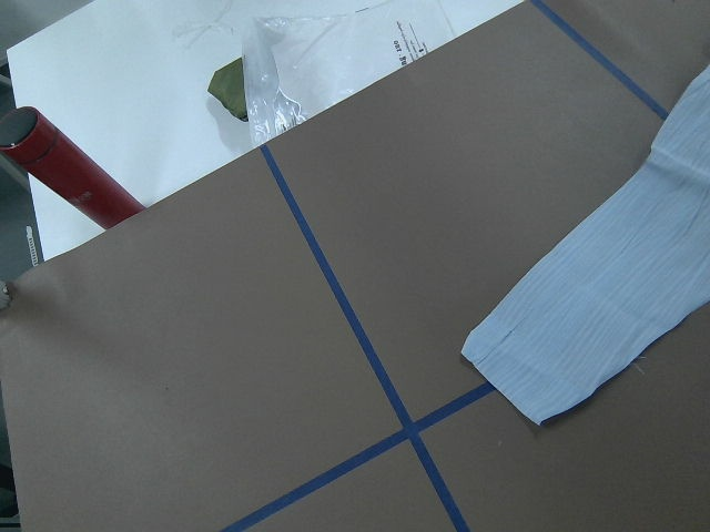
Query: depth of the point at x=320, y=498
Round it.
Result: 19 inches
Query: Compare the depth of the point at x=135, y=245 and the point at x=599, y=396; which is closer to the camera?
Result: The point at x=599, y=396
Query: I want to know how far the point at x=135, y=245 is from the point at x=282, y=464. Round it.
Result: 13 inches
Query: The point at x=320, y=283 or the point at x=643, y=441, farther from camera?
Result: The point at x=320, y=283
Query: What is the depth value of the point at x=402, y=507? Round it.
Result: 18 inches
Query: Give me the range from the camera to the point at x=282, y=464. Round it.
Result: 19 inches
